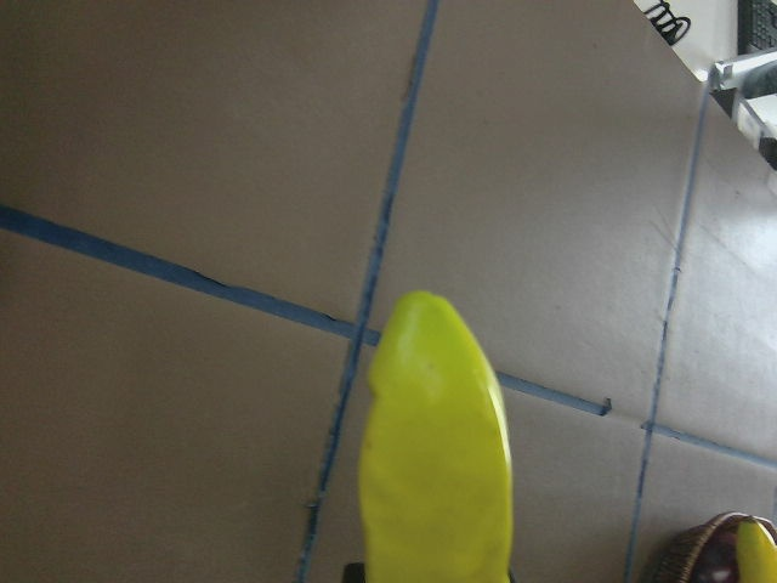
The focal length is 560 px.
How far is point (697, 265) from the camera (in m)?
0.667
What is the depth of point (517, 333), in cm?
47.3
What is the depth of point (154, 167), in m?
0.294
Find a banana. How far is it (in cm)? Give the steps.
Position in the image: (435, 482)
Endpoints: (363, 437), (506, 437)
Span in pixels = 506 − 363 = 143 px
Actual span ≈ 4.0 cm
Distance = focal length × actual span / span in pixels = 560 × 4.0 / 143 = 15.7 cm
